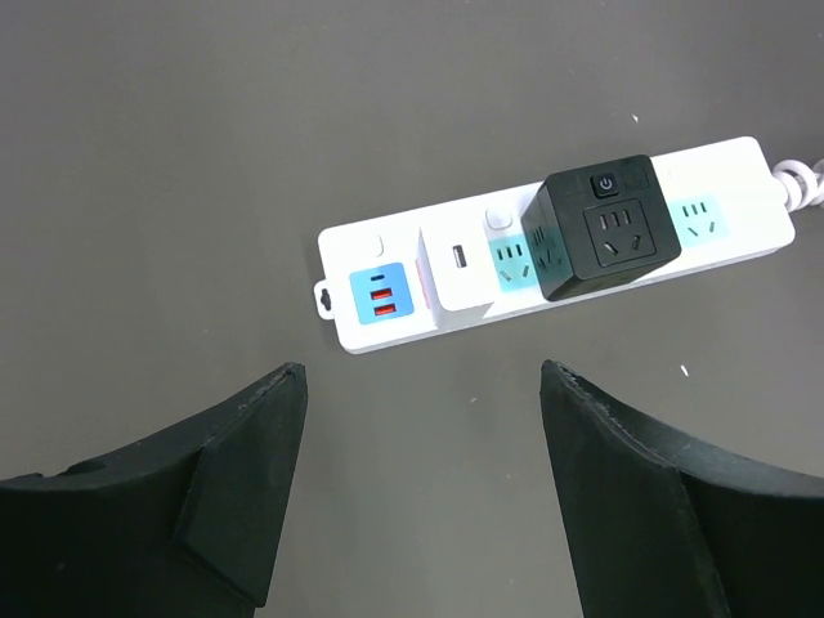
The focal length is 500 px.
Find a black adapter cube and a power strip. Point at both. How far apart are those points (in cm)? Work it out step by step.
Black adapter cube: at (599, 228), depth: about 25.6 cm
Power strip: at (725, 198), depth: about 32.4 cm
Gap in the image plane: about 11.2 cm
Depth gap = 32.4 - 25.6 = 6.8 cm
Total distance = sqrt(gap in the image plane^2 + depth gap^2) = sqrt(11.2^2 + 6.8^2) = 13.1 cm
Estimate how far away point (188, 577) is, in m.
0.079
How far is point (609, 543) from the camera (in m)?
0.092
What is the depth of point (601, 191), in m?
0.257
